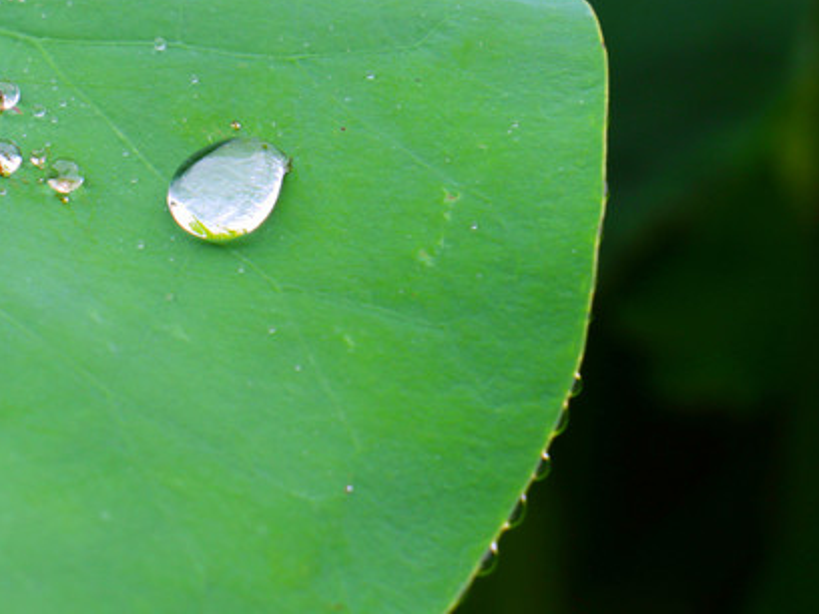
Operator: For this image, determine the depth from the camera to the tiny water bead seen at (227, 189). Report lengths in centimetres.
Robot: Approx. 18.7 cm.
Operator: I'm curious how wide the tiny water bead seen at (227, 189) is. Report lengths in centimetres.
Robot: Approx. 1.0 cm.
